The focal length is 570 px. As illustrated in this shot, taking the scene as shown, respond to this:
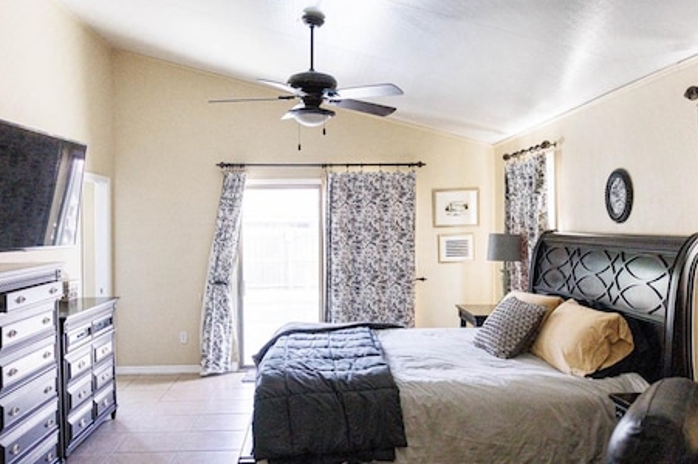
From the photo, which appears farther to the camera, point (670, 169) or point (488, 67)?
point (488, 67)

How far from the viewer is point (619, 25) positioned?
281 centimetres

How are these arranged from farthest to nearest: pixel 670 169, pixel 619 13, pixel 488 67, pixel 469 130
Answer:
1. pixel 469 130
2. pixel 488 67
3. pixel 670 169
4. pixel 619 13

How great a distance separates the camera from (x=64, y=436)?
145 inches

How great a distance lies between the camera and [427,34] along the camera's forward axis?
3.55 m

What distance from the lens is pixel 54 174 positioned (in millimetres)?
3718

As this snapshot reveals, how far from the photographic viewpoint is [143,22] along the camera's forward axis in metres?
4.81

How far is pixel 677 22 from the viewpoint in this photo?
2687mm

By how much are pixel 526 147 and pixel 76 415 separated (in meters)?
4.39

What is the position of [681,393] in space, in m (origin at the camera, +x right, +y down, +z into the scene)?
(0.94, 0.46, 1.63)

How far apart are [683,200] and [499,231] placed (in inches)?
116

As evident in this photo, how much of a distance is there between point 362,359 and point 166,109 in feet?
13.0

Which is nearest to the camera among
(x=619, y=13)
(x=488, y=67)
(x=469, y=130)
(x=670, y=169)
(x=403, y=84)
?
(x=619, y=13)

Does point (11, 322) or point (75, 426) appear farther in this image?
point (75, 426)

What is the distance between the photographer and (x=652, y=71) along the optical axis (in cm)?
337

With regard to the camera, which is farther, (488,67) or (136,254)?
(136,254)

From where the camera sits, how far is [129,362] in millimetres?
6038

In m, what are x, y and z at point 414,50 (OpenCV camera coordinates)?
(0.44, -1.23, 3.90)

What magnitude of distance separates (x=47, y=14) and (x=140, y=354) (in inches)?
134

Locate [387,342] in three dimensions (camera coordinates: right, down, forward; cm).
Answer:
(28, 79, 408)

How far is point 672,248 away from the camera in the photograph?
3123mm

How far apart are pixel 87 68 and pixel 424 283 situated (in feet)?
13.2

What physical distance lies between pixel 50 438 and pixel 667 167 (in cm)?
393
